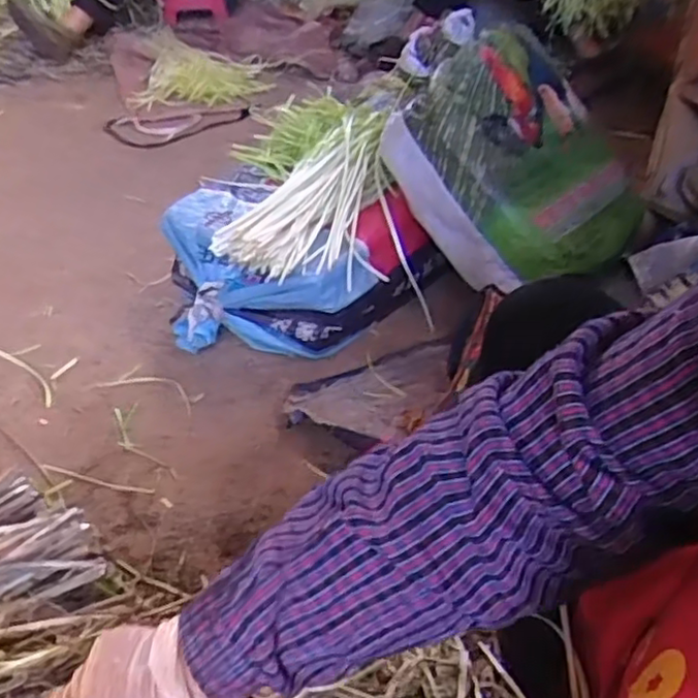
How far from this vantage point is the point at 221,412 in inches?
42.61

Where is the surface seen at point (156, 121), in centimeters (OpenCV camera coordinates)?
(-56.4, -66.7, 210.2)

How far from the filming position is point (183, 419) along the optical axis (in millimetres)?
1065

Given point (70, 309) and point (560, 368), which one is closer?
point (560, 368)

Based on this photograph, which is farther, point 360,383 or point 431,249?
point 431,249

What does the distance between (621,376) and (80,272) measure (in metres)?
1.276

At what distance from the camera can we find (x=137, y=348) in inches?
47.09

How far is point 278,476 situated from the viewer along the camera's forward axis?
0.977 m

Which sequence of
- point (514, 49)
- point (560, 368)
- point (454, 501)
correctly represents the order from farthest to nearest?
point (514, 49) → point (454, 501) → point (560, 368)

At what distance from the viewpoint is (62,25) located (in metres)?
2.465

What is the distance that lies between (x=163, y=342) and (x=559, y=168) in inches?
29.11

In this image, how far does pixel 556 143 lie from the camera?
127.4cm

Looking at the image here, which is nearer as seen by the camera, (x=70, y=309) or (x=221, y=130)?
(x=70, y=309)

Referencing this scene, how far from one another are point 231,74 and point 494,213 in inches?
64.36

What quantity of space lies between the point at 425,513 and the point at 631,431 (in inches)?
4.93

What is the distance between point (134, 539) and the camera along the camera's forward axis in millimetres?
887

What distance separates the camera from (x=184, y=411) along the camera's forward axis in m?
1.081

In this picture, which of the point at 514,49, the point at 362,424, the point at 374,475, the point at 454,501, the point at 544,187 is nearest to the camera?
the point at 454,501

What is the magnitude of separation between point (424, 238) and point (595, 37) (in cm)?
168.8

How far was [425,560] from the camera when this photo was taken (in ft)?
1.280

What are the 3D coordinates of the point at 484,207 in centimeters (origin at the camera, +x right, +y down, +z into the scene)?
(21.0, -22.0, 111.0)

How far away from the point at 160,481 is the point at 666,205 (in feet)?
3.753

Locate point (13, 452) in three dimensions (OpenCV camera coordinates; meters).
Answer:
(-0.480, 0.149, 1.027)
